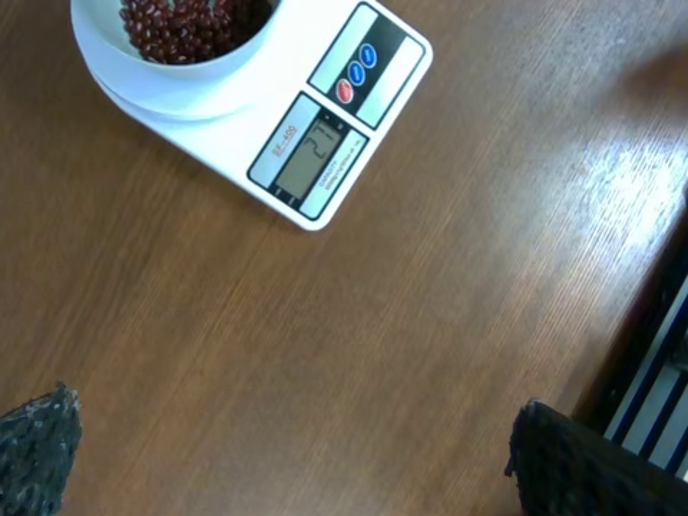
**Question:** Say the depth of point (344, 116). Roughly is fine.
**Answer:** 311 millimetres, roughly.

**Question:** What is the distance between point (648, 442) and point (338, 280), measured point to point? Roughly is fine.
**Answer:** That's roughly 233 millimetres.

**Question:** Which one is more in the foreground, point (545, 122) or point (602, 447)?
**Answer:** That would be point (602, 447).

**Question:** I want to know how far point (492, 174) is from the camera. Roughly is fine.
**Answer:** About 339 millimetres.

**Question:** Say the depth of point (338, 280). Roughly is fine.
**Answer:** 323 millimetres, roughly.

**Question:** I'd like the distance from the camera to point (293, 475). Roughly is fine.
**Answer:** The depth is 314 millimetres.

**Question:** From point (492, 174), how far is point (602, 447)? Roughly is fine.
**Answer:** That's roughly 283 millimetres.

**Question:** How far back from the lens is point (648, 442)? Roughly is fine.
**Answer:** 326 millimetres.

